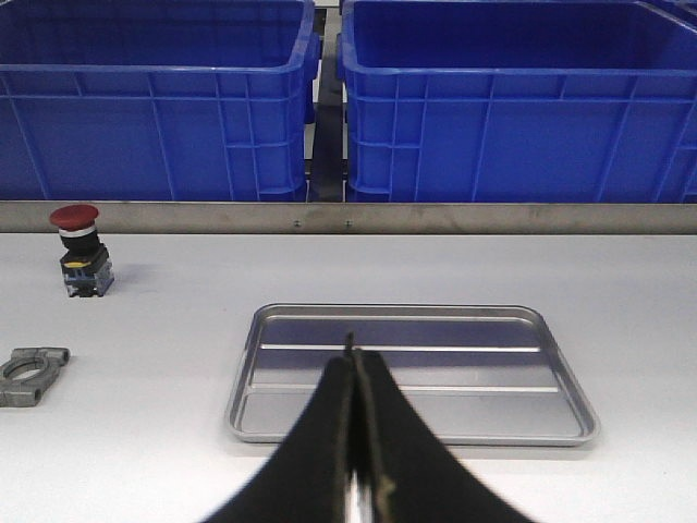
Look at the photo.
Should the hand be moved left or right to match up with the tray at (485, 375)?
right
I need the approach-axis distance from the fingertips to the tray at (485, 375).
22.8 cm
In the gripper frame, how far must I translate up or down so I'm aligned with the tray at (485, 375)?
down: 14.8 cm
